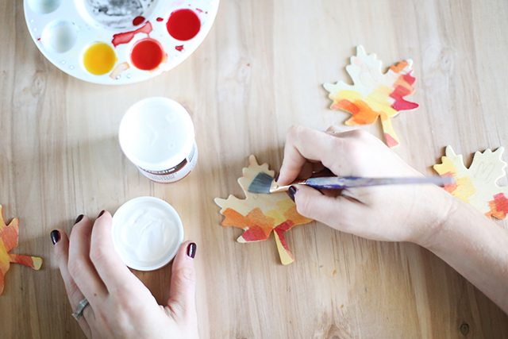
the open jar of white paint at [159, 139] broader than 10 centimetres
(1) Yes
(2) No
2
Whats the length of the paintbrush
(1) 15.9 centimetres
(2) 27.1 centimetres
1
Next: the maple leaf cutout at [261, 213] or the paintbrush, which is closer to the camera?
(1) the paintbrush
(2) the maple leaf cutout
1
